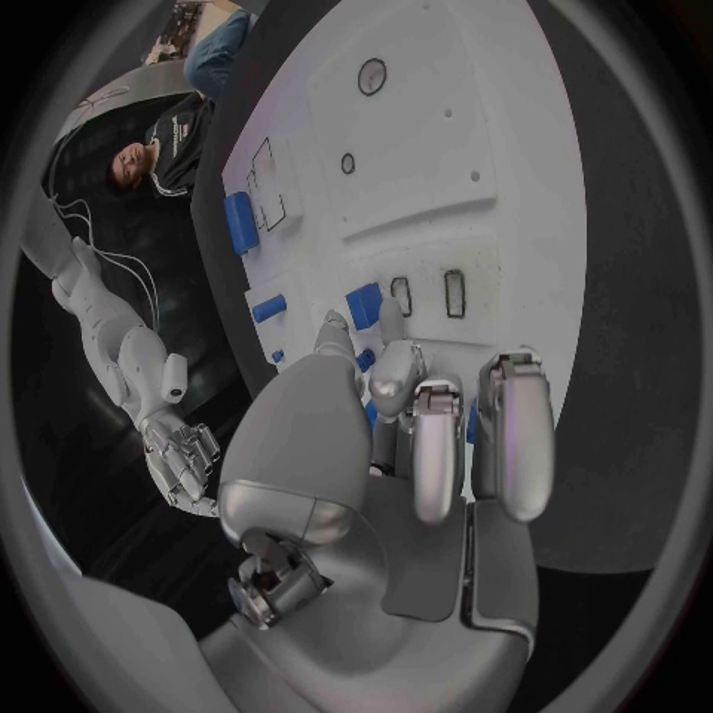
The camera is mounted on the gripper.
point (446, 285) depth value (cm): 11
farther from camera (point (269, 254) vs point (345, 254)): point (269, 254)
point (271, 235) distance from lens (cm): 20
point (360, 236) observed depth (cm): 14
